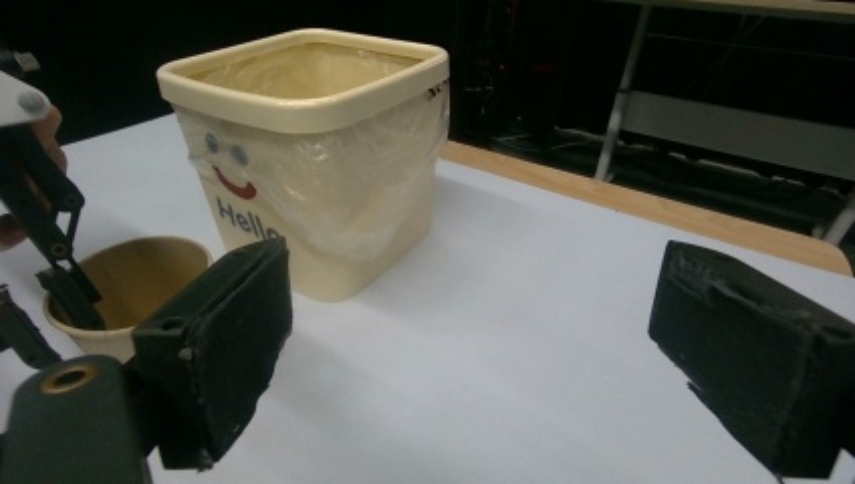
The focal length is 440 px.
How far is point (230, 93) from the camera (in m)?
0.247
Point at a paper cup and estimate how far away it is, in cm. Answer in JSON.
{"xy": [144, 269], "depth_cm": 24.5}
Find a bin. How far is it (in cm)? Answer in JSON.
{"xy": [309, 105], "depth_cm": 22.9}
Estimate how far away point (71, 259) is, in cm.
19.8
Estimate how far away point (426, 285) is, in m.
0.338
